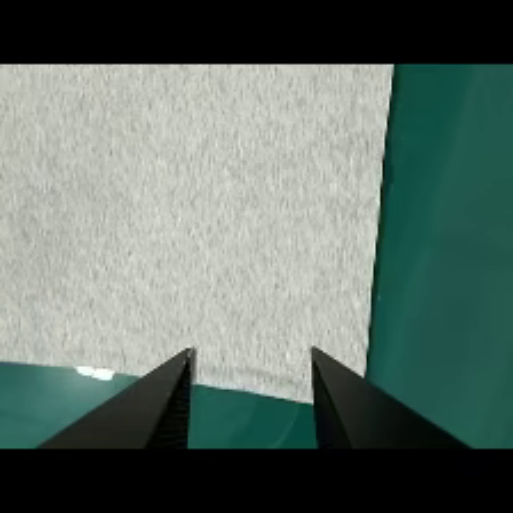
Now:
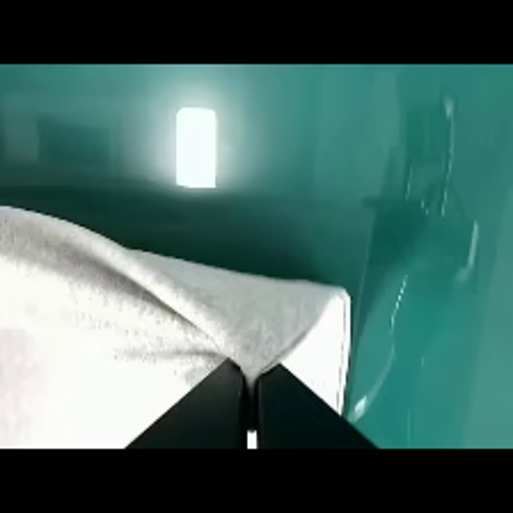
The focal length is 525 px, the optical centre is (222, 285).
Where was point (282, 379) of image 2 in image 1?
on the gripper
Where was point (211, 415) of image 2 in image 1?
on the gripper
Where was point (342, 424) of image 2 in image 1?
on the gripper
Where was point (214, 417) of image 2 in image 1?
on the gripper
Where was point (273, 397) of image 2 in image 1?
on the gripper
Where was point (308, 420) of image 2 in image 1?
on the gripper
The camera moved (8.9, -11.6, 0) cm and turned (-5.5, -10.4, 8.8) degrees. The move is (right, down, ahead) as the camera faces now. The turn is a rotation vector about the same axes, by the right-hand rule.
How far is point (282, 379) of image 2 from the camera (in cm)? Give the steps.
Same point in image 1: it moves with the camera, so can't triangulate
Depth ≈ 14.0 cm
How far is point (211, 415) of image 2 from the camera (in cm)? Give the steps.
Same point in image 1: it moves with the camera, so can't triangulate
Depth ≈ 11.7 cm
